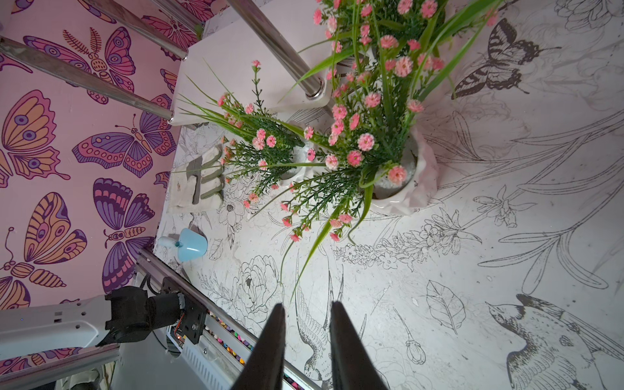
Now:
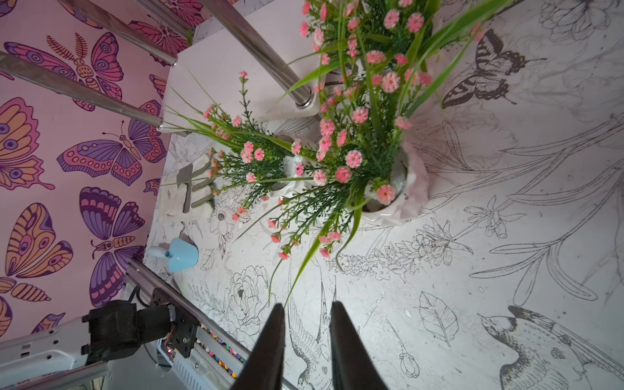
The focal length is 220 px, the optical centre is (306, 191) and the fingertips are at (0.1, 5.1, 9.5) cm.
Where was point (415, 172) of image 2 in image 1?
[425, 159]
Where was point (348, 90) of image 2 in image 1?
[361, 75]
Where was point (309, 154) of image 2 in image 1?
[321, 140]
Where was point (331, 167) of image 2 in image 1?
[342, 153]
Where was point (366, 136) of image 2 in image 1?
[378, 121]
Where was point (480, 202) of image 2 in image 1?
[490, 192]
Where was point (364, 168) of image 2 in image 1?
[375, 154]
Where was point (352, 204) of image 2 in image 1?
[364, 181]
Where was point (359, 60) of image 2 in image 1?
[371, 49]
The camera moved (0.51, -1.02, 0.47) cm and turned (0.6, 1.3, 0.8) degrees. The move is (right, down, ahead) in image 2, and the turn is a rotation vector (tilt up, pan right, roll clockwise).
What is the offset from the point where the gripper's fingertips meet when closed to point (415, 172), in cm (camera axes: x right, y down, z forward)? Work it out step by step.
Same point in image 1: (425, 159)
Lens distortion: small, but non-square pixels can throw off triangulation
Estimated depth ~ 19.5 cm
Right of the camera = (x - centre x) * depth / focal length = (415 - 306) * 19.5 / 220 = 9.7 cm
Down from the camera = (y - centre y) * depth / focal length = (172 - 191) * 19.5 / 220 = -1.7 cm
From the fingertips = (right, down, depth) - fingertips = (9.7, -1.7, 19.5) - (0.1, 5.1, 9.5) = (9.6, -6.8, 10.0) cm
Between the fingers? no
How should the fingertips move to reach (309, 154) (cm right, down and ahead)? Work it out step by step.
Same point in image 1: (321, 140)
Lens distortion: small
Corrected for the turn = (321, 140) rotated by (-0.6, -1.3, -0.8) degrees = (315, 142)
Shift in y = 142 - 154 = -12 px
Pixels from centre = 142 - 191 = -49 px
Depth = (focal length * move down - pixels from centre * move ahead) / shift = (220 * (-1.02) - (-49) * 0.47) / (-12) = (-224.4 - (-23.03)) / (-12) = -201.37 / (-12) = 16.8 cm
Right of the camera ~ 0.3 cm
Down from the camera ~ -2.6 cm
From the fingertips = (right, down, depth) - fingertips = (0.3, -2.6, 16.8) - (0.1, 5.1, 9.5) = (0.2, -7.7, 7.3) cm
Between the fingers? no
